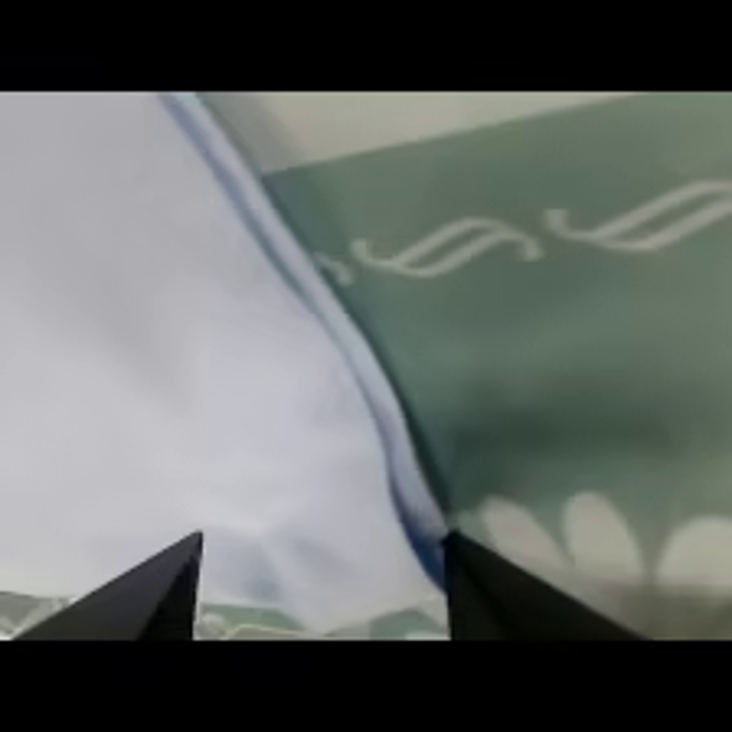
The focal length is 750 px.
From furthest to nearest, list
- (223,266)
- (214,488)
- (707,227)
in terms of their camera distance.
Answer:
(214,488)
(223,266)
(707,227)

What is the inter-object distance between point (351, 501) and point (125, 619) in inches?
2.94

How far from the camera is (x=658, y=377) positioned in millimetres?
140

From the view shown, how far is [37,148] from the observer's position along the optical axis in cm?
16.7

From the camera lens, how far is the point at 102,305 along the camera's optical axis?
19.1 centimetres

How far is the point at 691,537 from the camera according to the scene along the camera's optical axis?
0.522 feet

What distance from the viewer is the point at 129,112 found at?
0.15m

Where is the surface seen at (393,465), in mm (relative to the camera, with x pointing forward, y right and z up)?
(181, 18, -14)

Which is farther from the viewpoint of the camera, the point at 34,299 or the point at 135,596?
the point at 34,299

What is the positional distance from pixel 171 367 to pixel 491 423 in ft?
0.28

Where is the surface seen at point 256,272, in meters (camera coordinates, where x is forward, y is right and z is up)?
(0.164, -0.013, 0.029)

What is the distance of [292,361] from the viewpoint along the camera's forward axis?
0.577 feet

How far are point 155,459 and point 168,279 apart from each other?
0.226 feet

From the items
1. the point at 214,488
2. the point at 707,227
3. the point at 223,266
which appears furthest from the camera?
the point at 214,488

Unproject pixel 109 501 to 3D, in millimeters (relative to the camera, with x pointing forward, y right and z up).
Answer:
(251, -70, -32)

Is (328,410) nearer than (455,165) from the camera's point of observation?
No

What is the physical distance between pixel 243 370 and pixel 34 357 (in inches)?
2.83

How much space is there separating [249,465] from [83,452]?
64 mm

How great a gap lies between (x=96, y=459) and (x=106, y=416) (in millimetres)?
23

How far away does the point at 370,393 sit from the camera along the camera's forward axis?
0.560 feet

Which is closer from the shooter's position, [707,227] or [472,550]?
[707,227]

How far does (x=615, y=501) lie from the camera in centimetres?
16.2

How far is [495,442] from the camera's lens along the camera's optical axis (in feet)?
0.55
